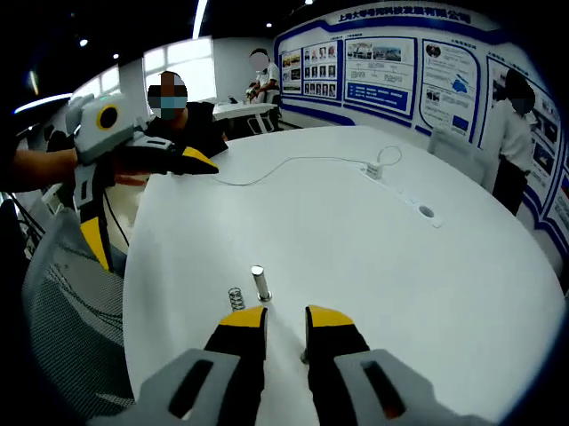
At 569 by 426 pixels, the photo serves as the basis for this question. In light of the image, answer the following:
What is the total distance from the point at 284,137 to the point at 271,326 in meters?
0.704

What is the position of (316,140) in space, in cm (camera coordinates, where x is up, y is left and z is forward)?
(30.9, -11.4, 68.3)

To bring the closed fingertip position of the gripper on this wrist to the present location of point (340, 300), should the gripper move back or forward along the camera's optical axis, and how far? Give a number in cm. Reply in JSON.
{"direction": "forward", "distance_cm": 8.0}

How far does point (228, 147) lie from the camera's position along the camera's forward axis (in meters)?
0.645

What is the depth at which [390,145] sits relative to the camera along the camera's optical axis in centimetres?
70.8

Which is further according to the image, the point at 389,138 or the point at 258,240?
the point at 389,138

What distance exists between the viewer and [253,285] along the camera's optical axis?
0.737 feet

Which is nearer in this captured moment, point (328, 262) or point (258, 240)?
point (328, 262)

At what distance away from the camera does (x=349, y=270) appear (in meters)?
0.239

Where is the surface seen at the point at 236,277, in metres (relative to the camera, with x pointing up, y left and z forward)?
(-0.077, 0.067, 0.233)

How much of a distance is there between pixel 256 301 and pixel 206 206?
234 millimetres

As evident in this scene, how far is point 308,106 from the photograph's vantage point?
3.191 metres

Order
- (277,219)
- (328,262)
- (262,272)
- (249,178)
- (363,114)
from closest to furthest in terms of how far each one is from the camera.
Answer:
(262,272) → (328,262) → (277,219) → (249,178) → (363,114)

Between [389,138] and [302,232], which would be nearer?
[302,232]

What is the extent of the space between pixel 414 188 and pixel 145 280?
2.020 feet

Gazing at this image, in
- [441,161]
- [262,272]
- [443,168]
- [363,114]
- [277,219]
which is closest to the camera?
[262,272]

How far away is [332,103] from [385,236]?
3.062 meters

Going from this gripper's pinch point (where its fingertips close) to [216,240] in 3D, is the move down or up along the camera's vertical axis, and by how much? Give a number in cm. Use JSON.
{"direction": "up", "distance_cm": 2.7}

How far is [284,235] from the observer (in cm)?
29.2

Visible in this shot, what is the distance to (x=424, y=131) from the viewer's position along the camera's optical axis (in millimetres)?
1486

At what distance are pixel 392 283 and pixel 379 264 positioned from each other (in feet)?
0.117

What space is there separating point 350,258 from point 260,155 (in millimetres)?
433

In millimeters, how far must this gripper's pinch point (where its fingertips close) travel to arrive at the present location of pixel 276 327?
83

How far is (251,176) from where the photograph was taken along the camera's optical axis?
452mm

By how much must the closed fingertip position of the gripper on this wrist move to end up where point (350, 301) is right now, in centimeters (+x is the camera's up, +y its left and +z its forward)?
(-3.8, -7.2, 7.8)

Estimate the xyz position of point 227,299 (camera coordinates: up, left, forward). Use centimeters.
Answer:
(-9.9, 7.5, 20.8)

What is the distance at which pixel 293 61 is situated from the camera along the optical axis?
9.392 ft
